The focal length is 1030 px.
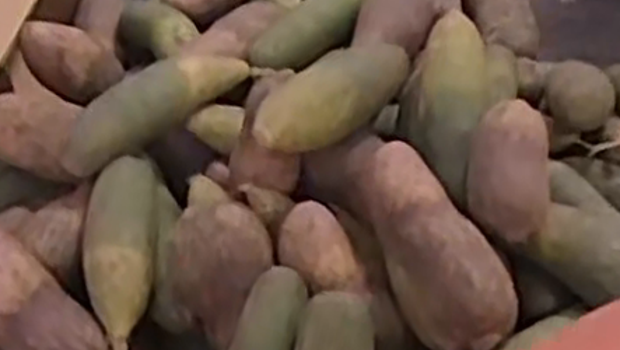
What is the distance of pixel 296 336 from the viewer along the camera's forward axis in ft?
2.337

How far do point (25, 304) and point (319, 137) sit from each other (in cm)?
26.0

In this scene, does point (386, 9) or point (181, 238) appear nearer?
point (181, 238)

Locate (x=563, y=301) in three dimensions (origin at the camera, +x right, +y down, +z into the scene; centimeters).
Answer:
(19.1, 9.6, 79.1)

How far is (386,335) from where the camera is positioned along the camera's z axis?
2.440 ft

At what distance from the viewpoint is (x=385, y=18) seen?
3.205 feet

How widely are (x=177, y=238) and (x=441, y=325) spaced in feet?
0.664

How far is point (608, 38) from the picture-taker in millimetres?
1278

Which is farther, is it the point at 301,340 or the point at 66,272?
the point at 66,272

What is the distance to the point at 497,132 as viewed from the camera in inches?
30.60

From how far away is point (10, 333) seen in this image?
2.531 ft

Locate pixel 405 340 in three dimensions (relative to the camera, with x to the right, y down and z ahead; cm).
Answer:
(6.7, 11.8, 73.7)

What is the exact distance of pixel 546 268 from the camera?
0.791 meters

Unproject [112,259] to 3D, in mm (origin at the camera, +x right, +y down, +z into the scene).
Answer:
(-155, 67, 803)

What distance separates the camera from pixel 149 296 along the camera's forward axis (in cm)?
82.0

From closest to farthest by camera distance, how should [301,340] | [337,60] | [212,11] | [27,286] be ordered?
[301,340] → [27,286] → [337,60] → [212,11]

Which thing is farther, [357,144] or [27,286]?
[357,144]

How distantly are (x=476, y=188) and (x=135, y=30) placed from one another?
54.6 cm

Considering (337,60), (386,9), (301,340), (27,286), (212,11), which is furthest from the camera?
(212,11)

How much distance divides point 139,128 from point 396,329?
28.9cm

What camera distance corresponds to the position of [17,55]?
1086 mm

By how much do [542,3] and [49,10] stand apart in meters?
0.612

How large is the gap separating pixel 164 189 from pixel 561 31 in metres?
0.589
